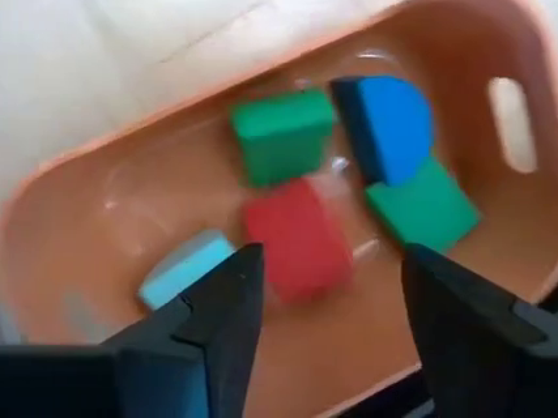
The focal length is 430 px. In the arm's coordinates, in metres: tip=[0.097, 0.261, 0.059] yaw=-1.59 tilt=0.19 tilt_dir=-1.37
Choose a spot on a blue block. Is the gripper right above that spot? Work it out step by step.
Blue block: at (382, 103)
Where the gripper would land: (295, 194)
Error right in the image ≈ 0.026 m
Error up in the image ≈ 0.034 m
Image right, in the arm's axes = (cos(yaw), sin(yaw)) = (cos(-1.59), sin(-1.59)) = (-0.019, -1.000)
Image up, in the arm's axes = (-sin(yaw), cos(yaw)) = (1.000, -0.019)
Move = error right · image right + error up · image up = 0.026 · (-0.019, -1.000) + 0.034 · (1.000, -0.019) = (0.034, -0.027) m
Goal = tip + move = (0.097, 0.261) + (0.034, -0.027) = (0.131, 0.234) m
Length of the move = √(0.034² + (-0.027)²) = 0.043 m
Lined up (within 0.02 m)? 0.043 ≥ 0.02, so no
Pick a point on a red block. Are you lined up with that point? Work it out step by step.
Red block: at (288, 222)
Where the gripper would land: (295, 194)
Error right in the image ≈ -0.004 m
Error up in the image ≈ -0.009 m
Image right, in the arm's axes = (cos(yaw), sin(yaw)) = (cos(-1.59), sin(-1.59)) = (-0.019, -1.000)
Image up, in the arm's axes = (-sin(yaw), cos(yaw)) = (1.000, -0.019)
Move = error right · image right + error up · image up = -0.004 · (-0.019, -1.000) + (-0.009) · (1.000, -0.019) = (-0.009, 0.004) m
Goal = tip + move = (0.097, 0.261) + (-0.009, 0.004) = (0.088, 0.265) m
Length of the move = √((-0.009)² + 0.004²) = 0.010 m
Lined up (within 0.02 m)? 0.010 < 0.02, so yes
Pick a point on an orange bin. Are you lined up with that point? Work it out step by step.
Orange bin: at (123, 197)
Where the gripper would land: (295, 194)
Error right in the image ≈ -0.063 m
Error up in the image ≈ -0.002 m
Image right, in the arm's axes = (cos(yaw), sin(yaw)) = (cos(-1.59), sin(-1.59)) = (-0.019, -1.000)
Image up, in the arm's axes = (-sin(yaw), cos(yaw)) = (1.000, -0.019)
Move = error right · image right + error up · image up = -0.063 · (-0.019, -1.000) + (-0.002) · (1.000, -0.019) = (-0.001, 0.063) m
Goal = tip + move = (0.097, 0.261) + (-0.001, 0.063) = (0.096, 0.324) m
Length of the move = √((-0.001)² + 0.063²) = 0.063 m
Lined up (within 0.02 m)? 0.063 ≥ 0.02, so no
